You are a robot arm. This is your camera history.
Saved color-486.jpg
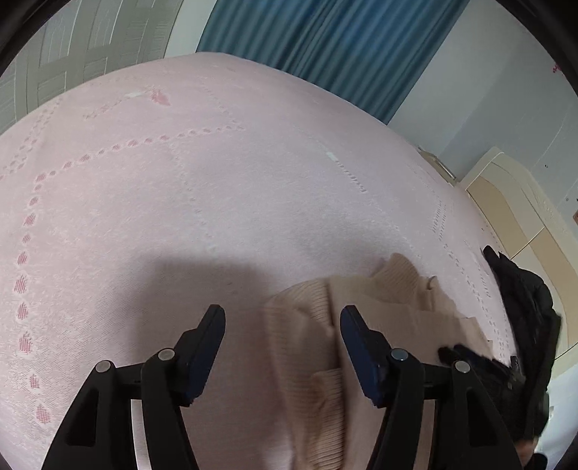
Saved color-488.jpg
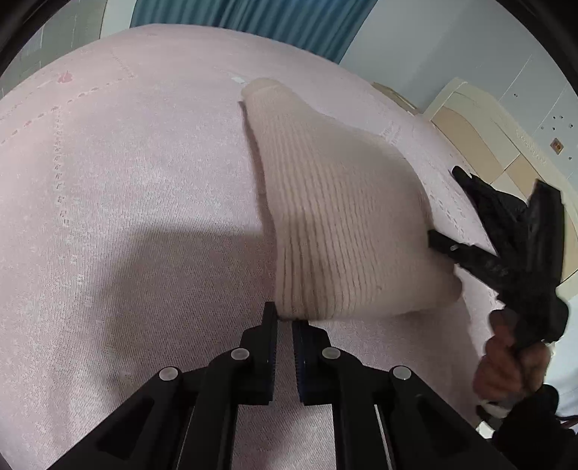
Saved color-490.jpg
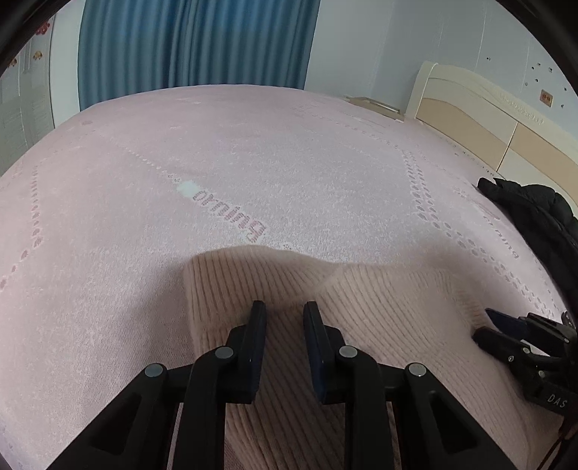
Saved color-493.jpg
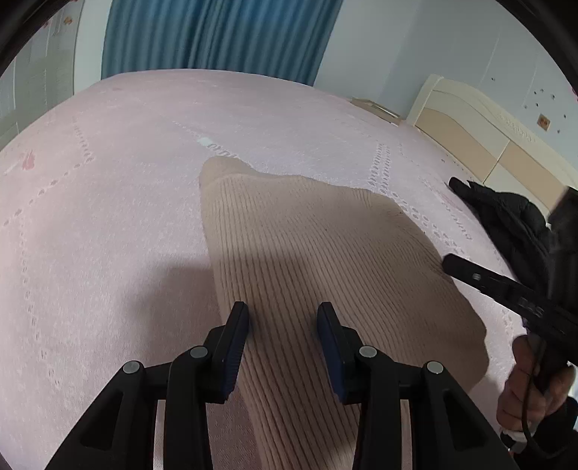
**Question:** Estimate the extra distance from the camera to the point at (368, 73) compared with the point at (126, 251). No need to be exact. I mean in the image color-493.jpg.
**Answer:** About 1.62 metres.

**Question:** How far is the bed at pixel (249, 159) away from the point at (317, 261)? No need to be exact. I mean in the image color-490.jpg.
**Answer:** ~0.22 metres

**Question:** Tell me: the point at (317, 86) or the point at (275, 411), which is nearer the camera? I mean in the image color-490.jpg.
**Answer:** The point at (275, 411), I think.

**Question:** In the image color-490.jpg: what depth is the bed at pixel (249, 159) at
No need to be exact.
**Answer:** Its depth is about 0.32 metres.

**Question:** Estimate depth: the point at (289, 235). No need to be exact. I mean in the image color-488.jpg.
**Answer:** The point at (289, 235) sits about 0.15 metres away.

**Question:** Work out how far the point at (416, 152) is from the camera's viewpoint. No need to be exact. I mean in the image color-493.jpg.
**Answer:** Depth: 0.81 metres.

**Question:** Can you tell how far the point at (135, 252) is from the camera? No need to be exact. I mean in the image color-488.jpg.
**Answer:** Its depth is about 0.12 metres.

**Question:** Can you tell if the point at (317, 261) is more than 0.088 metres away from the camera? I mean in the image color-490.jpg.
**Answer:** Yes

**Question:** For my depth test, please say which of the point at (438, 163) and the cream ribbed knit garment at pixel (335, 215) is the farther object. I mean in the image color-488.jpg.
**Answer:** The point at (438, 163) is further away.

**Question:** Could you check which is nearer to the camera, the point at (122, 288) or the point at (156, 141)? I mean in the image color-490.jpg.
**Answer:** The point at (122, 288) is closest.

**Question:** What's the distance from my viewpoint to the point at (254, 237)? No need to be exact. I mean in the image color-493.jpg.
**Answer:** 0.17 metres.

